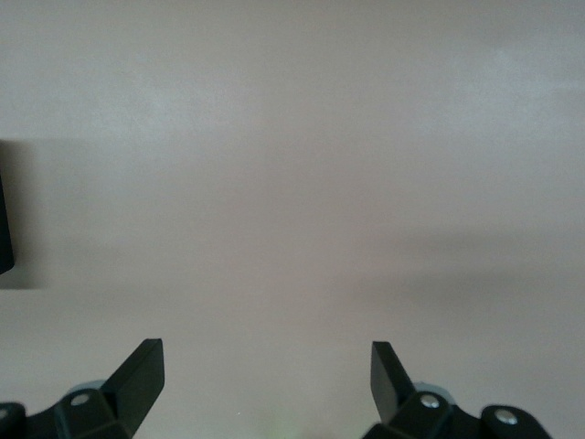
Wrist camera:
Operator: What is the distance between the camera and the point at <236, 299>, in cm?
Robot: The point at <236, 299> sits about 61.2cm away.
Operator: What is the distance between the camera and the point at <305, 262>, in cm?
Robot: The point at <305, 262> sits about 59.8cm away.
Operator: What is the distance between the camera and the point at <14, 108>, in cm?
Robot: The point at <14, 108> sits about 56.3cm away.
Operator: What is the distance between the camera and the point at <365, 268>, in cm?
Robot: The point at <365, 268> sits about 59.7cm away.
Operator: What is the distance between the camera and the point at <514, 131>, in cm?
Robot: The point at <514, 131> sits about 55.2cm away.
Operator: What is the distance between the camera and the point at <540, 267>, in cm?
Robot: The point at <540, 267> sits about 58.9cm away.
